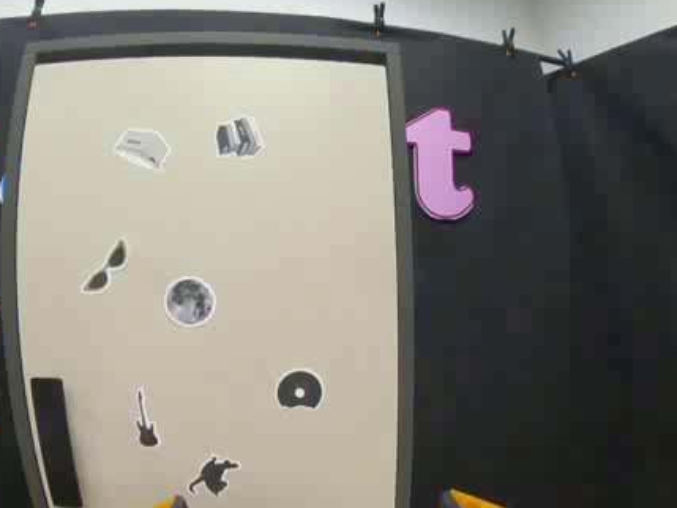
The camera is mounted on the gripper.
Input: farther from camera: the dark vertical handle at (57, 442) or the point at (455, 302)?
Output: point at (455, 302)
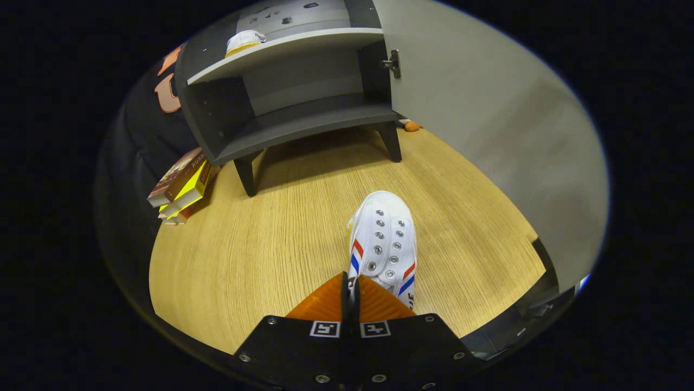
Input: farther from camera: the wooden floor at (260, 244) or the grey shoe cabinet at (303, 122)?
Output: grey shoe cabinet
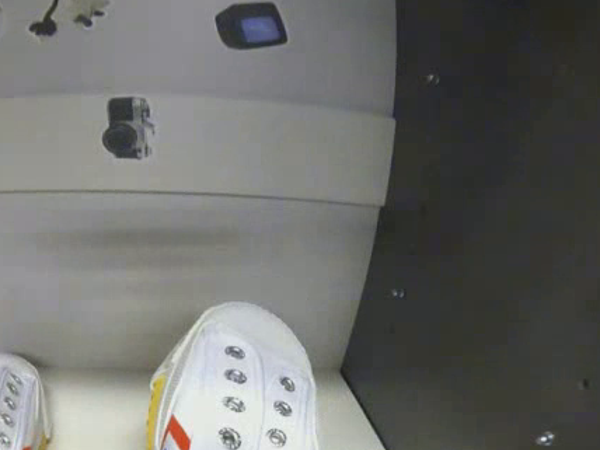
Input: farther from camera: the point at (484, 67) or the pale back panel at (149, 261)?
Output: pale back panel at (149, 261)
